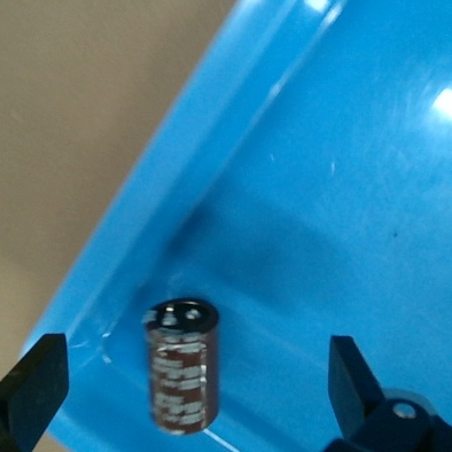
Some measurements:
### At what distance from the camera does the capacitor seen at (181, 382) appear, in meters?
0.160 m

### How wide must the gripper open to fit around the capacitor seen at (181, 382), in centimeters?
2.5 cm

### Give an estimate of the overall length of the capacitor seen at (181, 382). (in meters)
0.050 m

